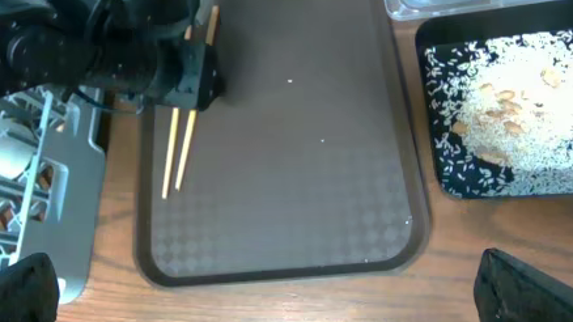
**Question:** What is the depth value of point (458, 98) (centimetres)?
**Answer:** I'd estimate 43.8 cm.

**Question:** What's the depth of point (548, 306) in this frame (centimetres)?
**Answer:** Estimated at 7.4 cm.

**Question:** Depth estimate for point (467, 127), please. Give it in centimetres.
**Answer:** 42.8 cm or so.

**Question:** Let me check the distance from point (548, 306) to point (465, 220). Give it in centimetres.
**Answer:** Roughly 35.6 cm in a straight line.

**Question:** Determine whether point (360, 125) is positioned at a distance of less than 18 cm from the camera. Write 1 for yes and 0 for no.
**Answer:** 0

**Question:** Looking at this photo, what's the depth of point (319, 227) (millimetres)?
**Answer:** 431 mm or so.

